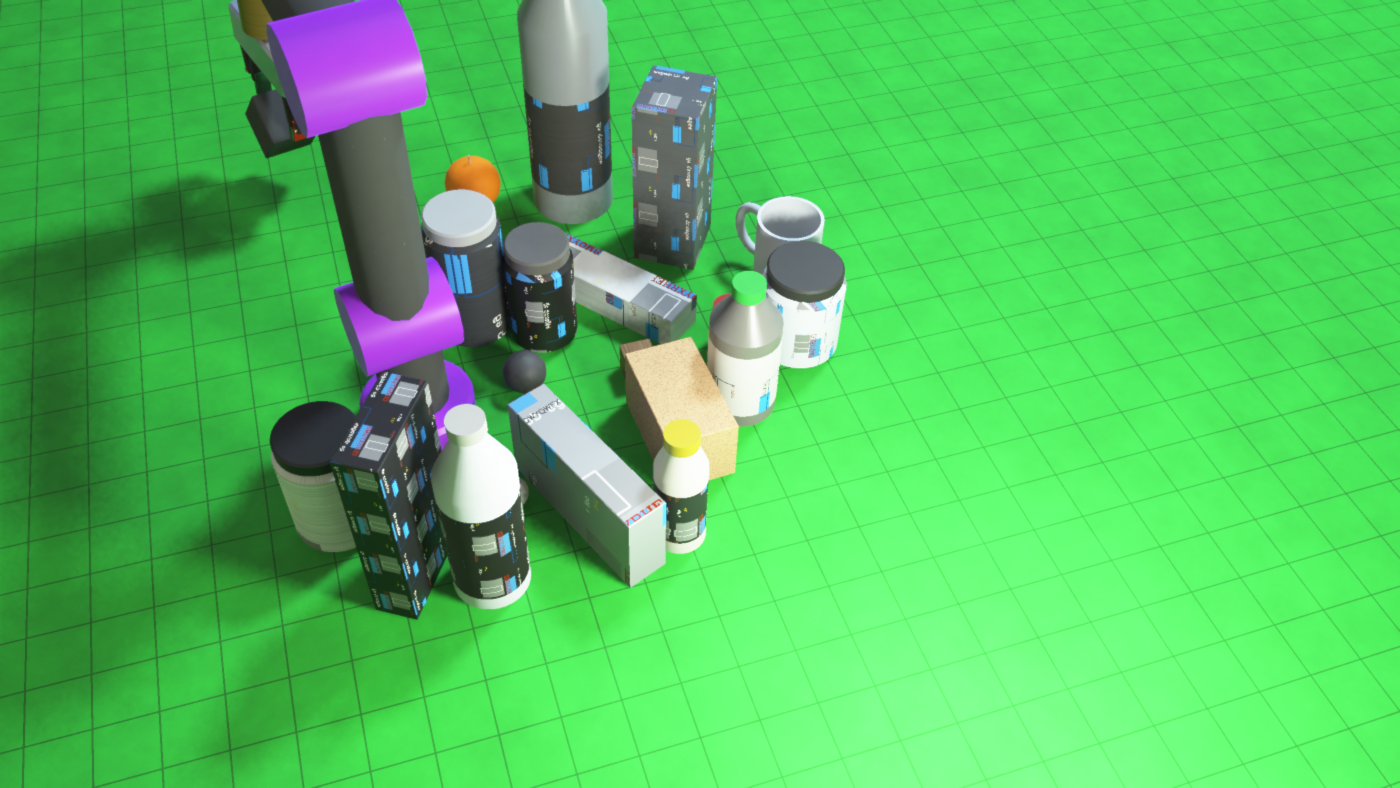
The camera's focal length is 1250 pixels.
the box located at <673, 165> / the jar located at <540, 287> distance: 7.3 inches.
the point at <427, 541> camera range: 40.1 inches.
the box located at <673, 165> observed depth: 48.3 inches.
